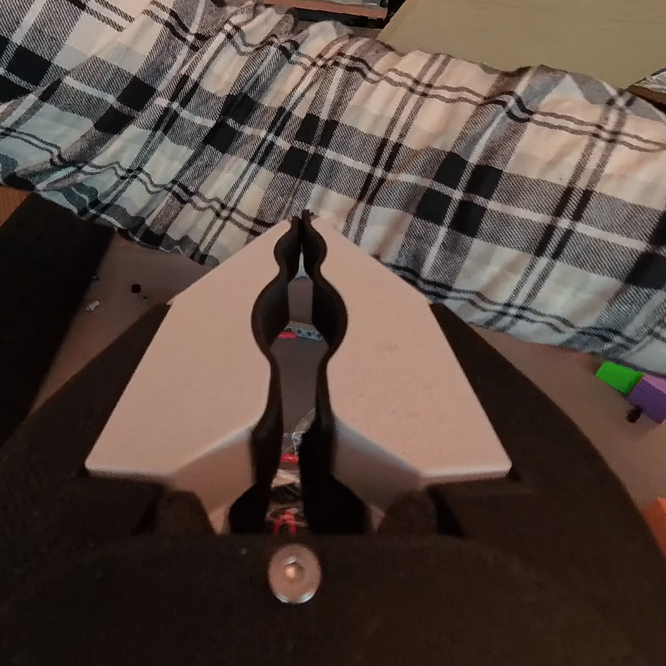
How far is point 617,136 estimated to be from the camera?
163 millimetres

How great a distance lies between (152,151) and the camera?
7.40 inches

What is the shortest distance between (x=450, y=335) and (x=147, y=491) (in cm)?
5.9

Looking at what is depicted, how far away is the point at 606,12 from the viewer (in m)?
0.321

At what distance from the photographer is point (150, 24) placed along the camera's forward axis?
165 millimetres

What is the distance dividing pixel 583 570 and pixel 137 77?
0.208 meters

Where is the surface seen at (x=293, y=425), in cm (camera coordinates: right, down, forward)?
(-2.9, 5.7, 30.6)

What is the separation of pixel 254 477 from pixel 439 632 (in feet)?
0.123

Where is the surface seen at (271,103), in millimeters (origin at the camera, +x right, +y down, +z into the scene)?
(-29, -104, 185)

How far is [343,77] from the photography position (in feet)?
0.598

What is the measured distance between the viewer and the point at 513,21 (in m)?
0.307

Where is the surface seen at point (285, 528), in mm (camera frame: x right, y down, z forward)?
(-27, 98, 252)

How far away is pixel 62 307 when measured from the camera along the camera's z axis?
0.324 m

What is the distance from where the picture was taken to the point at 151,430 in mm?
70

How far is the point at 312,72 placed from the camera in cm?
18.5
